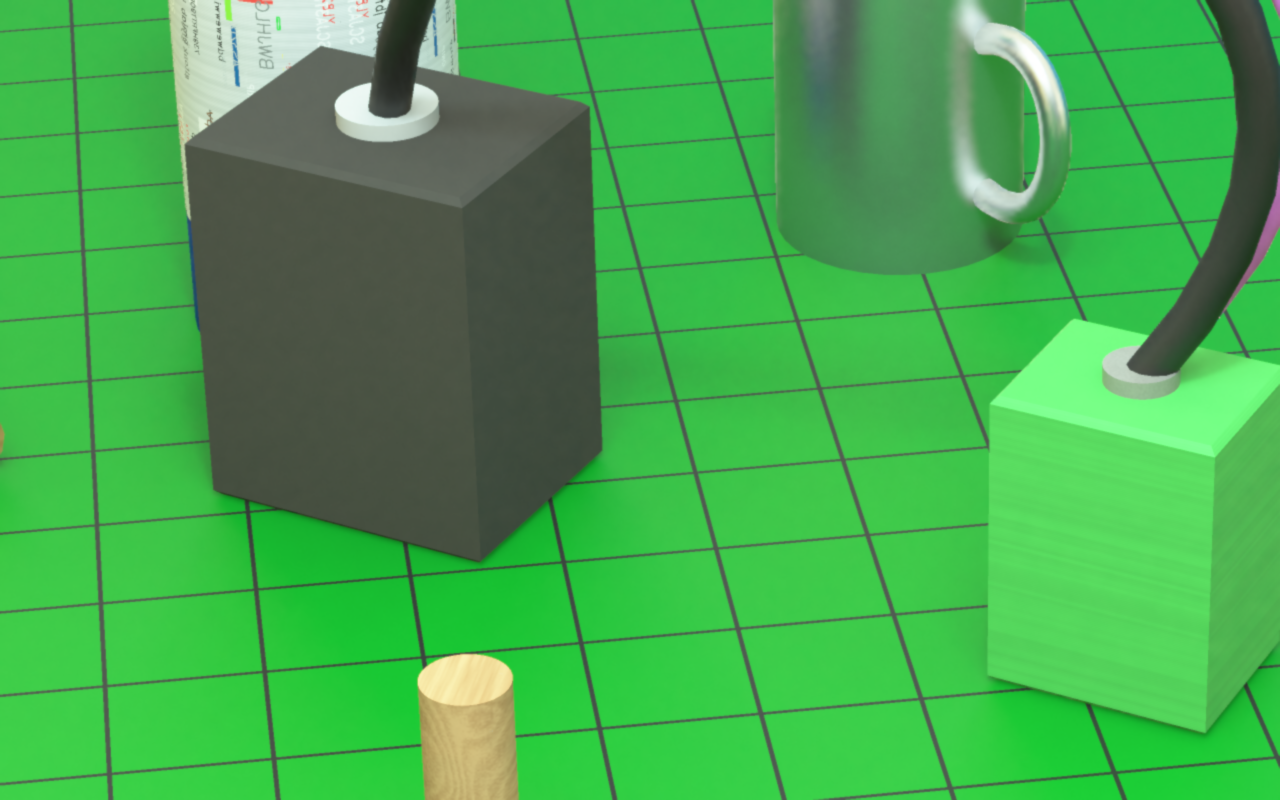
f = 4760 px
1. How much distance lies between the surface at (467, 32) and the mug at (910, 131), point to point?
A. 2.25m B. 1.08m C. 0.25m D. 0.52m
C. 0.25m
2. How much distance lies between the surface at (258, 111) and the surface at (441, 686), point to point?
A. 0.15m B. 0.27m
B. 0.27m
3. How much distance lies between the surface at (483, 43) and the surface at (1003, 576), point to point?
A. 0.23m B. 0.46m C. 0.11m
B. 0.46m
